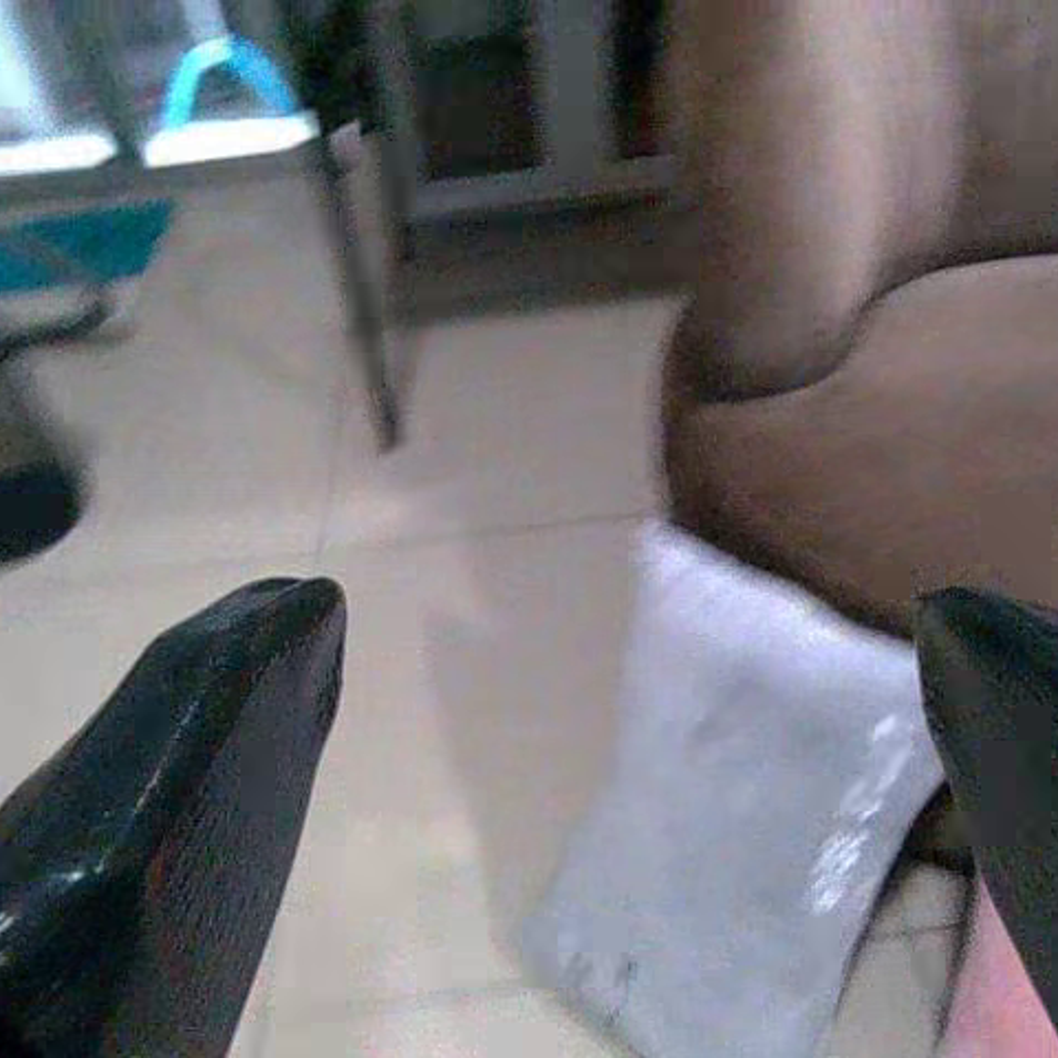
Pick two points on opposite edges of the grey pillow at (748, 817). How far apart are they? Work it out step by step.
True span ~ 19.6 cm
Edges: (612, 777), (891, 861)
Apparent span = sqrt((891 - 612)**2 + (861 - 777)**2) = 291 px
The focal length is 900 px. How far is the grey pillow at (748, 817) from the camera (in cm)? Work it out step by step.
Depth = focal length * true span / apparent span = 900 * 19.6 / 291 = 60.6 cm
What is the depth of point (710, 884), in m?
0.603
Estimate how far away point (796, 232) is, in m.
0.616
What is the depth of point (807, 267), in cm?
63.1
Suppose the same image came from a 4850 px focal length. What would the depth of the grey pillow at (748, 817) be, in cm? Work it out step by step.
Depth = focal length * true span / apparent span = 4850 * 19.6 / 291 = 326.7 cm
